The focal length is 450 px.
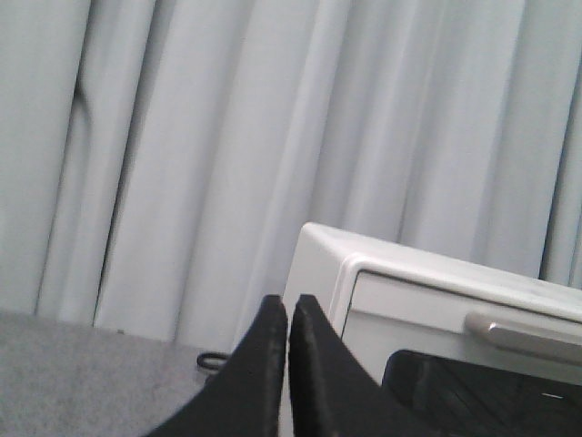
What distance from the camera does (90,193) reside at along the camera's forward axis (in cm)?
58.5

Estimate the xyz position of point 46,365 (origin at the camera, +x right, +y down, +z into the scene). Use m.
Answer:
(-0.255, 0.172, 0.472)

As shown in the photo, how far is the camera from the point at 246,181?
2.135ft

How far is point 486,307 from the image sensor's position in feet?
0.959

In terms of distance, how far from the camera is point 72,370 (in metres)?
0.474

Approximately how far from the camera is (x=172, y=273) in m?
0.612

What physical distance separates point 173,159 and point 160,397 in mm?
292

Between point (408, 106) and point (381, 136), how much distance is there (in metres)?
0.069

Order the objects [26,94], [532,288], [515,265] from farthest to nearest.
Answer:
[515,265] → [26,94] → [532,288]

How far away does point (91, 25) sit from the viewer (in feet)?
1.913

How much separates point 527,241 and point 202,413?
0.749 metres

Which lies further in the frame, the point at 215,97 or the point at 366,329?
the point at 215,97

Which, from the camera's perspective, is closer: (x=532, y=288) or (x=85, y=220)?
(x=532, y=288)

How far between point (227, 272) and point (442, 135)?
0.374m

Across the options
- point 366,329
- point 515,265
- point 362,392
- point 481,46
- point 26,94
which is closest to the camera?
point 362,392

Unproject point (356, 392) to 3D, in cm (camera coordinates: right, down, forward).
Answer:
(1.0, 3.0, 7.1)

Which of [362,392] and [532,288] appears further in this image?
[532,288]

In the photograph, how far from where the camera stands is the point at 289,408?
0.101 m

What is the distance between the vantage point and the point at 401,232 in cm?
69.7

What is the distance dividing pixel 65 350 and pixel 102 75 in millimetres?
337

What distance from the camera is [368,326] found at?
11.22 inches

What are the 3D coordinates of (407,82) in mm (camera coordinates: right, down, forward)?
(171, -173, 662)

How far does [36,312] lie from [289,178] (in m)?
0.378
